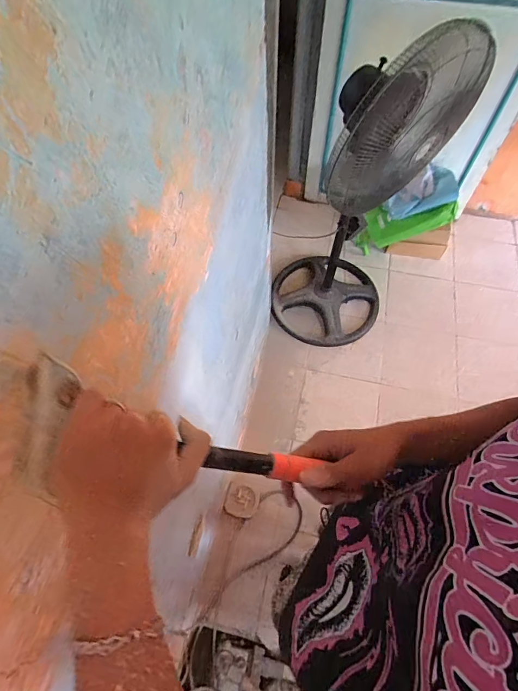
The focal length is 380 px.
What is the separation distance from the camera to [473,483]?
0.932 ft

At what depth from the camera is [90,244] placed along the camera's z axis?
30.3cm

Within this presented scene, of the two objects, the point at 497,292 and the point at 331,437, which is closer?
the point at 331,437

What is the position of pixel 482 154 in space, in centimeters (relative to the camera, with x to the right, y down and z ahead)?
(97.1, -82.9, 167.0)

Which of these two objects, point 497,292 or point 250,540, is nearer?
point 250,540

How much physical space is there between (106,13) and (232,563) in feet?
4.46

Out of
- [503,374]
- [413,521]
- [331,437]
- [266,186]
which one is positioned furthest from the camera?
[503,374]

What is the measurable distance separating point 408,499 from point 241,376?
3.588ft

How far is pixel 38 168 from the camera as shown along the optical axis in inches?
9.25

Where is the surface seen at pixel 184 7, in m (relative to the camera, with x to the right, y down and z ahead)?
(-0.074, -0.335, 0.380)

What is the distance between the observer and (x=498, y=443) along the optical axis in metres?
0.29

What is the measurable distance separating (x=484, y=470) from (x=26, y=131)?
374 mm

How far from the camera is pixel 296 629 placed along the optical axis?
16.39 inches

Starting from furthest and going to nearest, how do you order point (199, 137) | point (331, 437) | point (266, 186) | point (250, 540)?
point (250, 540), point (266, 186), point (199, 137), point (331, 437)

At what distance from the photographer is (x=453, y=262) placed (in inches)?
72.47

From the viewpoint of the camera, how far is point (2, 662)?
0.984 feet

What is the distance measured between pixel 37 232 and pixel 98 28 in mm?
150

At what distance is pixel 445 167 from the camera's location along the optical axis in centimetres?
165.5

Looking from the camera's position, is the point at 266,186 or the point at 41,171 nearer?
the point at 41,171

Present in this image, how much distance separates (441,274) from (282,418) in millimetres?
1034

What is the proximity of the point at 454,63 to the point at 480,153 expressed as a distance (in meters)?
1.04

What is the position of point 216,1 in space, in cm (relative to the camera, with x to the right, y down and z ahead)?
(-5.0, -40.3, 45.1)

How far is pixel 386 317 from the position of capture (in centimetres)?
164.7
